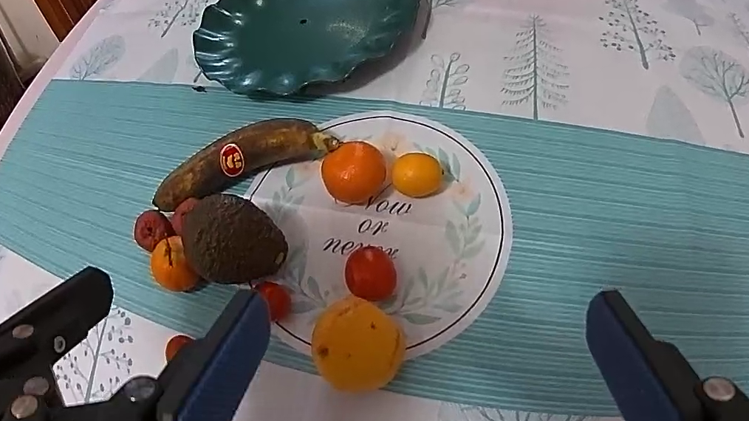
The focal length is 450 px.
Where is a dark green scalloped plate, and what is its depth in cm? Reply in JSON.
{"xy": [305, 21], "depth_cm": 45.2}
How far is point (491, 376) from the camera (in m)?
0.262
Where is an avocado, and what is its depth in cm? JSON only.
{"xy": [231, 241], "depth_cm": 26.8}
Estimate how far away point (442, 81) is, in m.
0.402
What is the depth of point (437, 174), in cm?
32.1
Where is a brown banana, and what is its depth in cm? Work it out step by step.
Location: (264, 144)
Endpoints: (232, 131), (248, 175)
Size in pixels = sqrt((248 - 232)**2 + (175 - 131)**2) = 47 px
Real size ~ 3.6 cm
Depth = focal length * real size / size in pixels = 450 * 3.6 / 47 = 34.5 cm
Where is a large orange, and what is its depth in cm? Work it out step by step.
Location: (354, 167)
Endpoints: (327, 188), (383, 155)
Size in pixels = sqrt((383 - 327)**2 + (188 - 155)**2) = 65 px
Real size ~ 4.6 cm
Depth = focal length * real size / size in pixels = 450 * 4.6 / 65 = 31.8 cm
